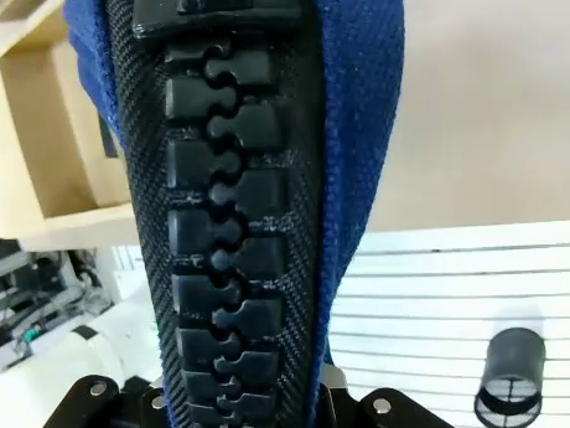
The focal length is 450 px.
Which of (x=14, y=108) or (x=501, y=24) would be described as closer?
(x=501, y=24)

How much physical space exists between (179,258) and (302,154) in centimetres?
2.2

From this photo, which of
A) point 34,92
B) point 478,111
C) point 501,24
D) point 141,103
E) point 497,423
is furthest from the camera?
point 34,92

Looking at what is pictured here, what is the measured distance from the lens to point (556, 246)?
1.424 feet

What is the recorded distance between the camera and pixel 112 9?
5.8 cm

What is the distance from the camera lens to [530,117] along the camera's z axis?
29.5cm

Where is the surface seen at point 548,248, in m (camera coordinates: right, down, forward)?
(0.292, 0.035, 0.441)

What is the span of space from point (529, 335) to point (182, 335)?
1.707 feet

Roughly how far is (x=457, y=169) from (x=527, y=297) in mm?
235

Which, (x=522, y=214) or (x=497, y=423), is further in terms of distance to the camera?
(x=497, y=423)

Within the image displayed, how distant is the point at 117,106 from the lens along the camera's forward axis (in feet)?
0.19

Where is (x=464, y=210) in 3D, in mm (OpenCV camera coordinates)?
(144, -4, 344)

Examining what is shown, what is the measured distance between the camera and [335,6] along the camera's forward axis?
0.201 feet

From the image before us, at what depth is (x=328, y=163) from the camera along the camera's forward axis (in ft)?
0.21

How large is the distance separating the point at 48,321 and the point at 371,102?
2457 mm

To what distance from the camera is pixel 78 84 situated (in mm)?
510

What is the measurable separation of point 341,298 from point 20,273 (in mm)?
2121

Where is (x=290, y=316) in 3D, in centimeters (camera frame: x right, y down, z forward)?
(0.1, 1.5, 6.6)

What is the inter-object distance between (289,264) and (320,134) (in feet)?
0.06

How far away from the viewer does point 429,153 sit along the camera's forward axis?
343 millimetres

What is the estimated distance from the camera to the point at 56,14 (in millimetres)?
387

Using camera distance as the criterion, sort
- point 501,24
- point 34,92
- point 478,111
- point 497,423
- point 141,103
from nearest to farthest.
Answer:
point 141,103 → point 501,24 → point 478,111 → point 497,423 → point 34,92

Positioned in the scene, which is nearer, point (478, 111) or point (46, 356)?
point (478, 111)
